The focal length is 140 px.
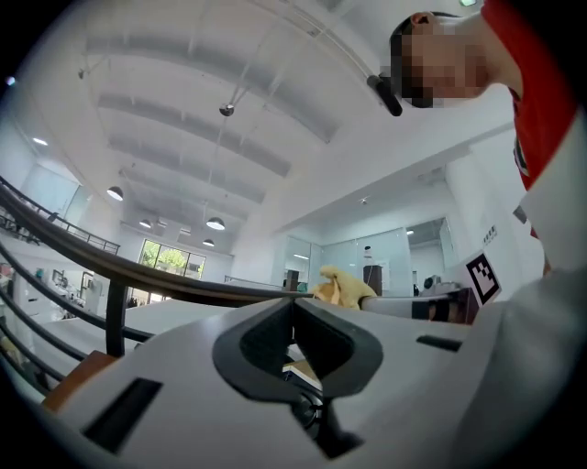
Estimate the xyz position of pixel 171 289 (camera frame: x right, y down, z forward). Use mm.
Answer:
(-373, 181, 337)

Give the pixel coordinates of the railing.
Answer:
(110, 265)

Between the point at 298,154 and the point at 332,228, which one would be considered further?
the point at 332,228

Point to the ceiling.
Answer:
(229, 92)

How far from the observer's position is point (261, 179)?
12.871 feet

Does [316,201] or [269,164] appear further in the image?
[269,164]

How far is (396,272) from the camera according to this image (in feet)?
8.586

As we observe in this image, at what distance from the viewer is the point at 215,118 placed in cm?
221.6

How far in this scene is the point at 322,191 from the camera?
2.279 m

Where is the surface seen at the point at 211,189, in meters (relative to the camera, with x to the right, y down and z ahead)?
(-2.649, -1.440, 4.134)

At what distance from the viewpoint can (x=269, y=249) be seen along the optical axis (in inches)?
143.52

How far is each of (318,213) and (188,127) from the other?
3414 millimetres

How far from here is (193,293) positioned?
37.5 cm

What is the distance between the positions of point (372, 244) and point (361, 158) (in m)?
2.381

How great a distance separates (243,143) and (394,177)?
3.152m

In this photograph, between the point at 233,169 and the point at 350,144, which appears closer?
the point at 350,144

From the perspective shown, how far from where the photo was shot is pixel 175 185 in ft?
12.432

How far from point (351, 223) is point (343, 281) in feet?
13.544

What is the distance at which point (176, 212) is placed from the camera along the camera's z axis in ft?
16.736
